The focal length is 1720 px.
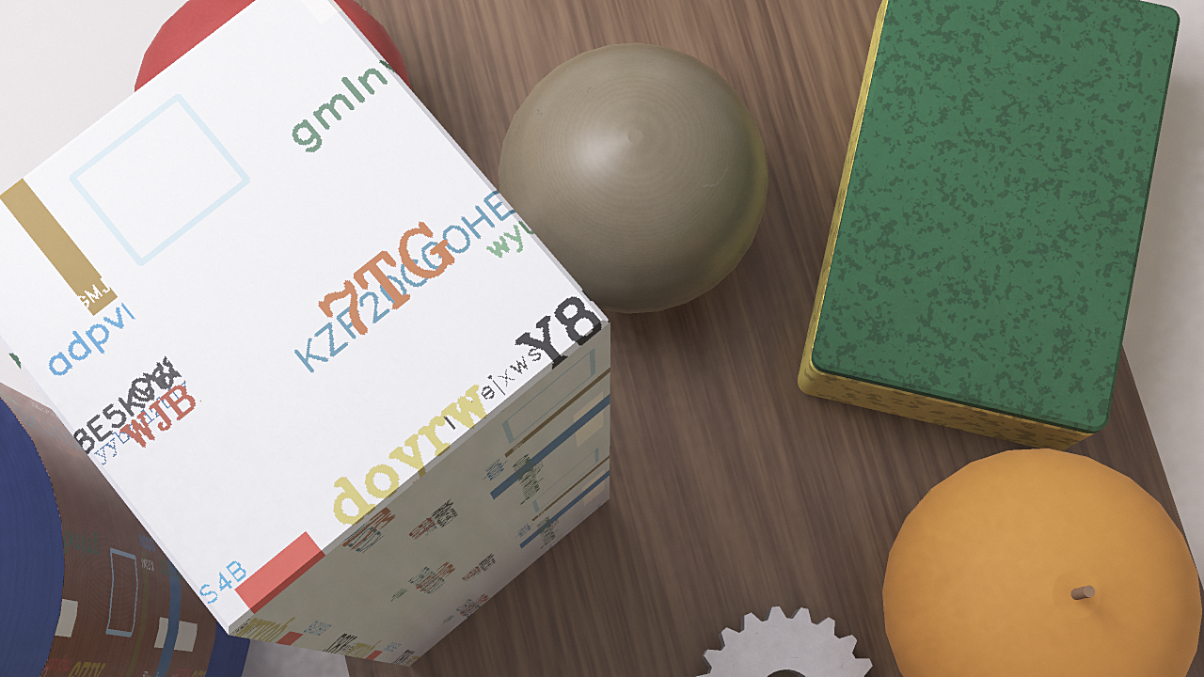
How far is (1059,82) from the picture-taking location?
0.428m

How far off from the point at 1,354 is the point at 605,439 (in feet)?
0.645

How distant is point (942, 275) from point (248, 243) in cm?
22.2

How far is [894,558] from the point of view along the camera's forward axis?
404mm

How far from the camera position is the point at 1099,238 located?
1.376 ft

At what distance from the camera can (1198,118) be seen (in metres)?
0.466

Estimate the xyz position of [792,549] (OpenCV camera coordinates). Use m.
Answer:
(0.049, 0.054, 0.442)

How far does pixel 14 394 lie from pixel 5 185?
0.167 metres

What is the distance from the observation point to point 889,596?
40.2 centimetres

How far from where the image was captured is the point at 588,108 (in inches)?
15.72

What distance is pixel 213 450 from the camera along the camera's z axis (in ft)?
0.763

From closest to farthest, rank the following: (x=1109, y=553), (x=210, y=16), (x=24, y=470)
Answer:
1. (x=24, y=470)
2. (x=1109, y=553)
3. (x=210, y=16)

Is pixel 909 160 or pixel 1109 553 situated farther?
pixel 909 160

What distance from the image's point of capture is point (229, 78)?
0.244m

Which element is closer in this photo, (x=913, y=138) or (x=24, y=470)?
(x=24, y=470)

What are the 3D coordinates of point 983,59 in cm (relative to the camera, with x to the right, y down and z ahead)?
(9.5, -6.9, 42.9)

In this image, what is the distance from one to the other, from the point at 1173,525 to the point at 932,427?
73 mm
